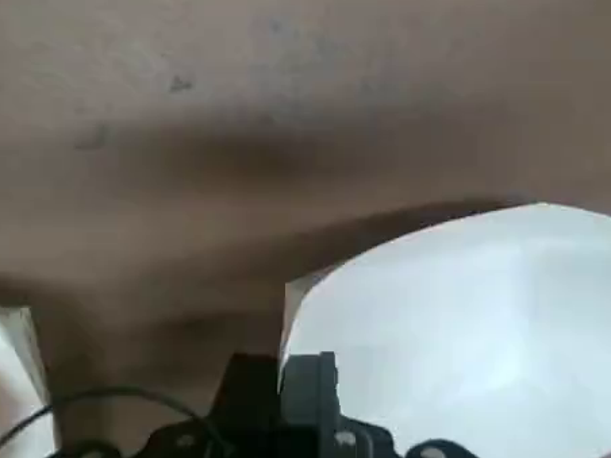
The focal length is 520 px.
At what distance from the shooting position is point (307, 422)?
11.3 cm

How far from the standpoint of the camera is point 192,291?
0.21m

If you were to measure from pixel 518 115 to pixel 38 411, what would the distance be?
0.21 metres

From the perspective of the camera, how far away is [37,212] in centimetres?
19.2

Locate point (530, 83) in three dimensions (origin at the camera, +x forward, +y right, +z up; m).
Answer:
(0.210, 0.092, 0.060)

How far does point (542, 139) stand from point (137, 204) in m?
0.17

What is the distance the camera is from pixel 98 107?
0.611 ft

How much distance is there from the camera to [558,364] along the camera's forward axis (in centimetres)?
21.4

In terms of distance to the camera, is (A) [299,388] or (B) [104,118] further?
(B) [104,118]

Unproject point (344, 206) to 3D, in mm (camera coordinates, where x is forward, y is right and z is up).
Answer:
(210, 15, 9)

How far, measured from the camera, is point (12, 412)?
19.7 centimetres

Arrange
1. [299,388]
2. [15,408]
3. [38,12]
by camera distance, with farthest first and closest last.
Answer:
1. [15,408]
2. [38,12]
3. [299,388]

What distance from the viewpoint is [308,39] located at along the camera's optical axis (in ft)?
0.63

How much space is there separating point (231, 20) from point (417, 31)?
0.07 metres

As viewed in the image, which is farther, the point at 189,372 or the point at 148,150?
the point at 189,372

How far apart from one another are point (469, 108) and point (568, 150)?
0.05m

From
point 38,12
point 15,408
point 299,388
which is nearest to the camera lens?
point 299,388

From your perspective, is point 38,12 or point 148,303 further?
point 148,303

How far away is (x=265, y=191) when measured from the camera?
0.20m

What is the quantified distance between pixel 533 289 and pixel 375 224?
69 mm

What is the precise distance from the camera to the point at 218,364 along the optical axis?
0.712ft

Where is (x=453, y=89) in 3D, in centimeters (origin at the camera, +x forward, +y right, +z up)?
(20.5, 5.9, 5.6)

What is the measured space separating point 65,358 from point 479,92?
0.20 m
